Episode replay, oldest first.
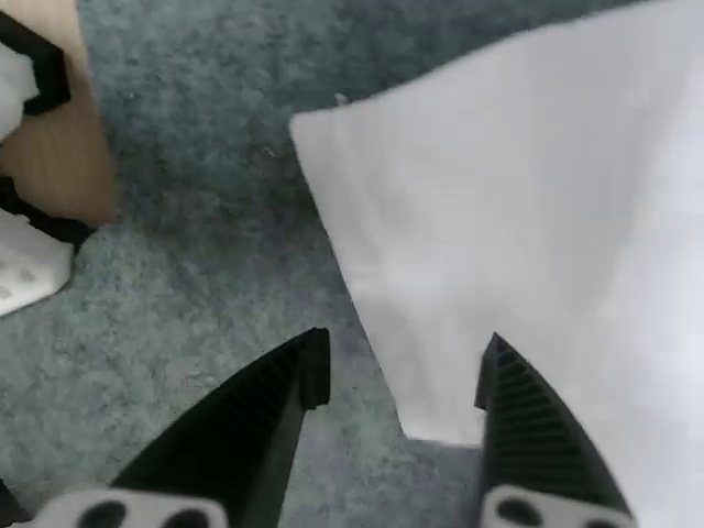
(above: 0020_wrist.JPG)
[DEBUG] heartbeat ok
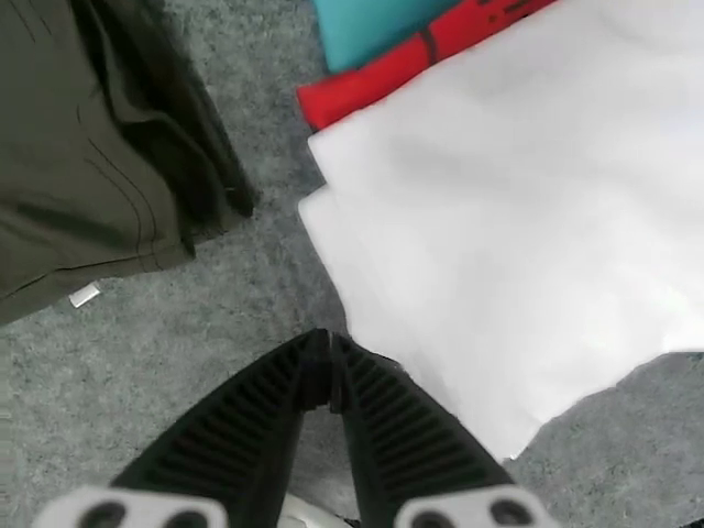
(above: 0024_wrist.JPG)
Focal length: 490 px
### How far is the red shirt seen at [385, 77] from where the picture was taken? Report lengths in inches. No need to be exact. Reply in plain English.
Looking through the camera, the red shirt seen at [385, 77] is about 6 in away.

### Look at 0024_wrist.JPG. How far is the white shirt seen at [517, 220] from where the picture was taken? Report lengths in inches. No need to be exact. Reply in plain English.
The white shirt seen at [517, 220] is at a depth of 6 in.

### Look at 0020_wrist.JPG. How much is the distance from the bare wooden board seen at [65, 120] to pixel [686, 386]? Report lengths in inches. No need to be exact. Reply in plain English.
Between the bare wooden board seen at [65, 120] and pixel [686, 386], the distance is 9 in.

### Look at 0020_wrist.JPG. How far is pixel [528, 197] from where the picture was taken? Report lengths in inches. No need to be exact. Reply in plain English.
From where the picture was taken, pixel [528, 197] is about 6 in away.

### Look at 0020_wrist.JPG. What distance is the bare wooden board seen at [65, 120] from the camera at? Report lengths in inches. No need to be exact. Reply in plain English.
The bare wooden board seen at [65, 120] is at a depth of 6 in.

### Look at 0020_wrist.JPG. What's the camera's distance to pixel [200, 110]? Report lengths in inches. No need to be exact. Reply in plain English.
Relative to the camera, pixel [200, 110] sits at a depth of 5 in.

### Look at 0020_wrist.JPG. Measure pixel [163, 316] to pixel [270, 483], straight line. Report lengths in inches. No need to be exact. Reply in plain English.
The 3D distance between pixel [163, 316] and pixel [270, 483] comes to 4 in.

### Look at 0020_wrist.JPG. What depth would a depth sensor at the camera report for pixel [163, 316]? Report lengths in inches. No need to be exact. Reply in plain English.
The distance between the lens and pixel [163, 316] is 7 in.

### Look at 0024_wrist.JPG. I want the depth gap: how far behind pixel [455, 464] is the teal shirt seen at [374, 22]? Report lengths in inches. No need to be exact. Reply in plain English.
Measured from the camera, the teal shirt seen at [374, 22] sits behind pixel [455, 464] by 3 in.

